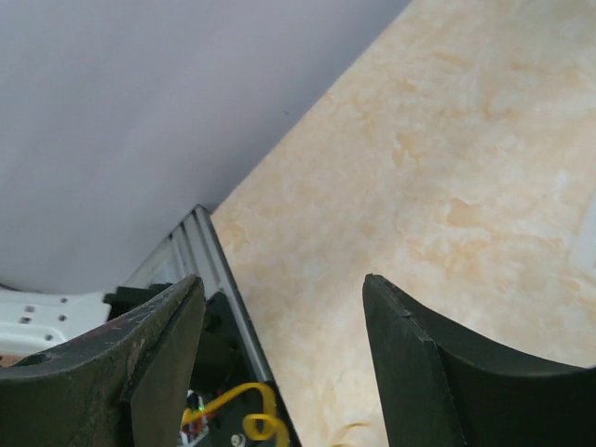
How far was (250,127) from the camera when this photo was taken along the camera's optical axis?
64.1cm

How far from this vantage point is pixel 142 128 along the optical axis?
1.911ft

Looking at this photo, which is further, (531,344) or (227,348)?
(227,348)

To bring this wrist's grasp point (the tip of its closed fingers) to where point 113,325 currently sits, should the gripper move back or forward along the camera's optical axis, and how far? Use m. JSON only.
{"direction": "back", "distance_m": 0.053}

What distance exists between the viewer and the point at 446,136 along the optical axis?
1.371 feet

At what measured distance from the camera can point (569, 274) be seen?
0.936 ft

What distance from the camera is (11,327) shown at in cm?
33.9

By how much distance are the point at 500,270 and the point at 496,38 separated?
27.4cm

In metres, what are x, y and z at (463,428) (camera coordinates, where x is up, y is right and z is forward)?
(-0.033, 0.027, 0.065)

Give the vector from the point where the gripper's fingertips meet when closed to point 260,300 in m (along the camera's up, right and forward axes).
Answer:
(-0.070, -0.040, 0.329)

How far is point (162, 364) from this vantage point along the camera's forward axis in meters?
0.098

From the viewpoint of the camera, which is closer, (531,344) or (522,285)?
(531,344)

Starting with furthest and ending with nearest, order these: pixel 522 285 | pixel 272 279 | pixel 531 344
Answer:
pixel 272 279 → pixel 522 285 → pixel 531 344

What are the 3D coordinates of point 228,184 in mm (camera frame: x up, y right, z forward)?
(65, -117, 681)

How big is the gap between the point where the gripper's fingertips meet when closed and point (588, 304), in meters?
0.236

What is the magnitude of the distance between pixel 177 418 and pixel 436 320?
0.251 ft

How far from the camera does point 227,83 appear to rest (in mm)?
591

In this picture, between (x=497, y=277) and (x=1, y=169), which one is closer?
(x=497, y=277)

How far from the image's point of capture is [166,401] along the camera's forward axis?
102 millimetres

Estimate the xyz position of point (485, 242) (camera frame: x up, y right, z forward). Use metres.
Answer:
(-0.016, 0.157, 0.336)

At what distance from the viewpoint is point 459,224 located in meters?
0.360

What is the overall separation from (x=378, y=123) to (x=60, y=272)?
1.821 feet

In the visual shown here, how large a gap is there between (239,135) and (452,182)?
36.6 cm

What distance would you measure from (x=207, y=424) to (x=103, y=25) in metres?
0.488

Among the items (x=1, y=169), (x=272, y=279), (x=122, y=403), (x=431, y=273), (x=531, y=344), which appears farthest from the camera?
(x=1, y=169)

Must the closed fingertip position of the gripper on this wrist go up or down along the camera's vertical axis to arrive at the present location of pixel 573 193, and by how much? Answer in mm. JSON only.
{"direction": "up", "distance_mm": 45}

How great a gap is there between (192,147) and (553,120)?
1.558 ft
